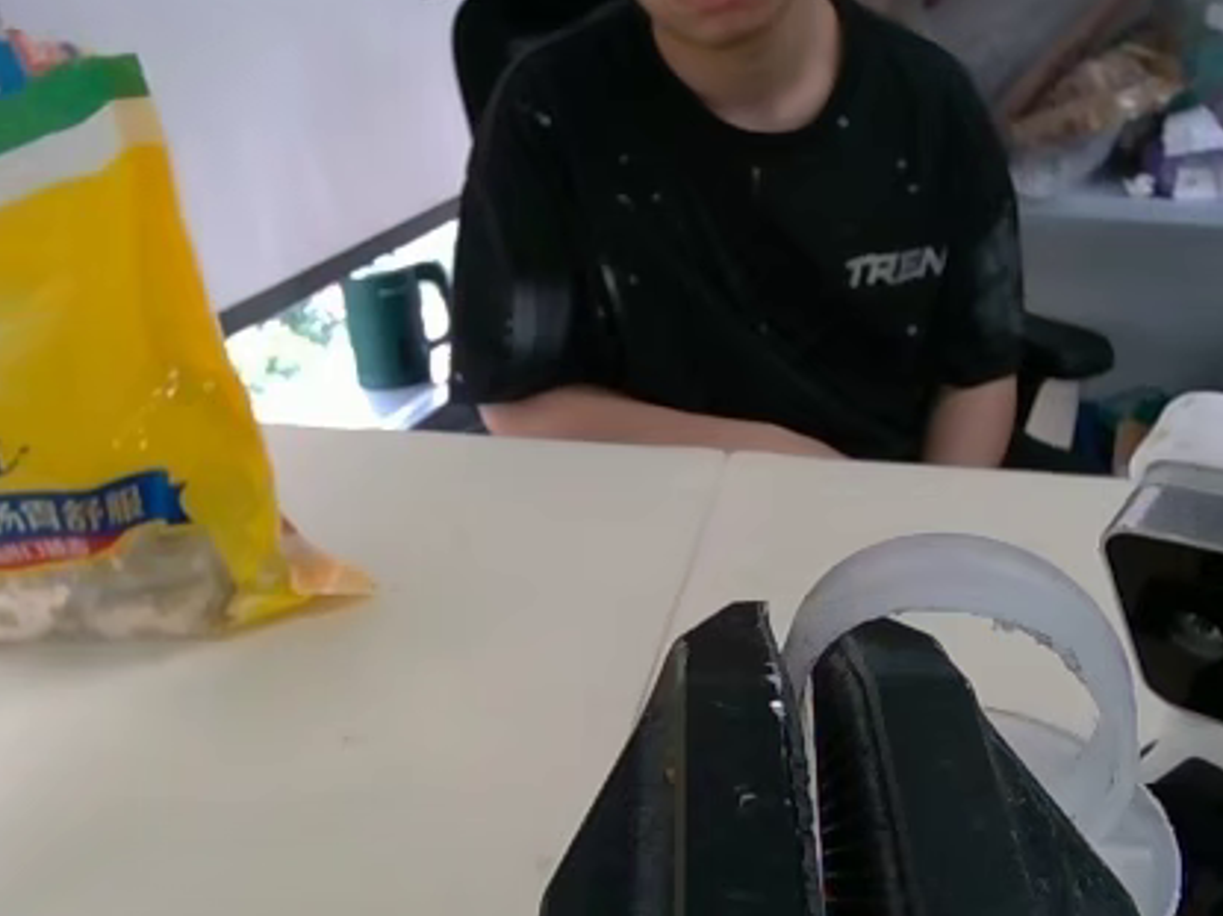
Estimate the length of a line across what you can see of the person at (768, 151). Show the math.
True size ≈ 41.7 cm
Edge pixels: (473, 145), (1006, 156)
Size in the image = √((1006 - 473)² + (156 - 145)²) = 533 px
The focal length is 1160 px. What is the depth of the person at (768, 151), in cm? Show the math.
Distance from the camera = focal length × true size / size in the image = 1160 × 41.7 / 533 = 90.8 cm
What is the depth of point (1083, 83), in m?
1.418
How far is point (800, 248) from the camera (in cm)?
88.3
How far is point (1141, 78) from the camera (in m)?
1.409
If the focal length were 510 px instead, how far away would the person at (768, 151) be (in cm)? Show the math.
Distance from the camera = focal length × true size / size in the image = 510 × 41.7 / 533 = 39.9 cm
